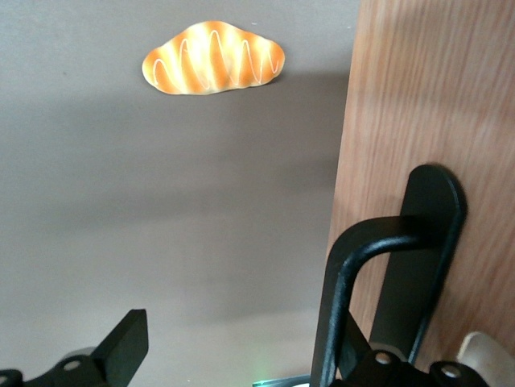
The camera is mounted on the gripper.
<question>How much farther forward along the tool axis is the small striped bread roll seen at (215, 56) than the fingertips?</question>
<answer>144 millimeters</answer>
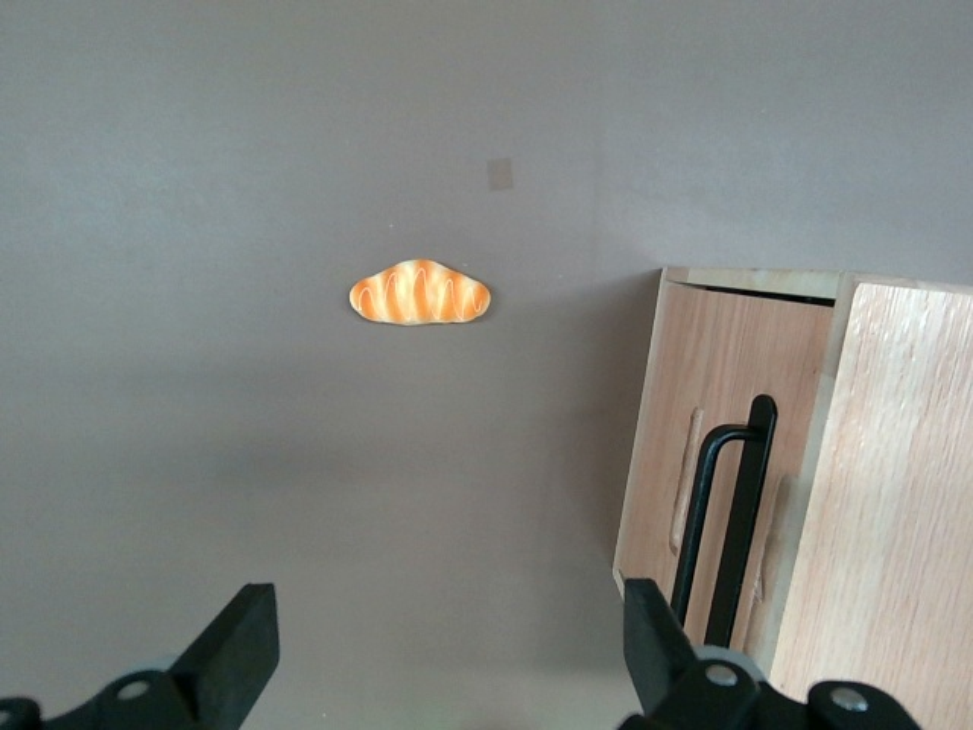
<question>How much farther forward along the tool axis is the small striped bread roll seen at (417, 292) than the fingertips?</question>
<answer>414 millimeters</answer>
